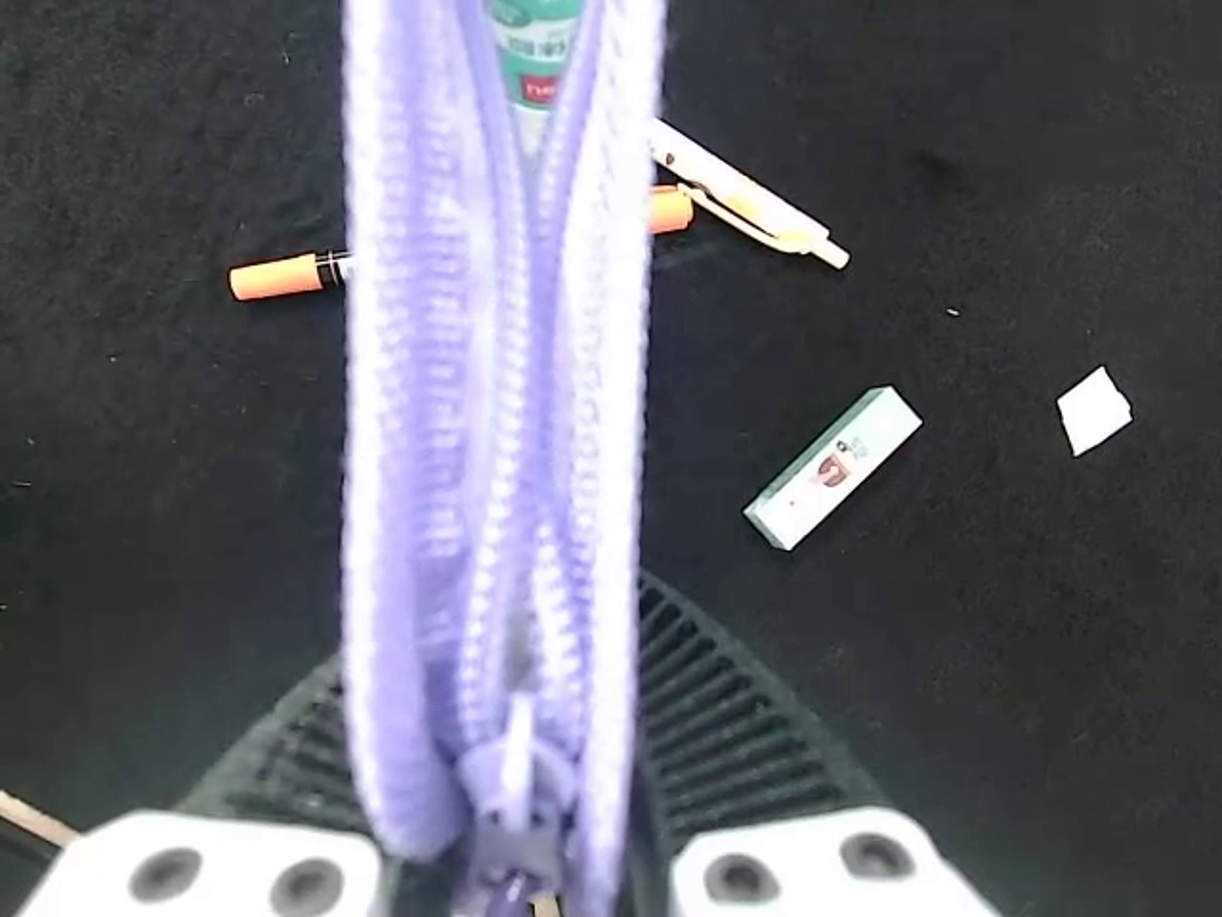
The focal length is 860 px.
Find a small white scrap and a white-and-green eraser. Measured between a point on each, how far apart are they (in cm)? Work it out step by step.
Small white scrap: pixel (1096, 409), depth: about 29.5 cm
White-and-green eraser: pixel (831, 465), depth: about 27.6 cm
Difference across the image: about 9.6 cm
Depth difference = 29.5 - 27.6 = 1.9 cm
Straight-line distance = sqrt(difference across the image^2 + depth difference^2) = sqrt(9.6^2 + 1.9^2) = 9.8 cm
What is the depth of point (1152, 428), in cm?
29.7
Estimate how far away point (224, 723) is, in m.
0.273
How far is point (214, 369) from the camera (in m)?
0.269
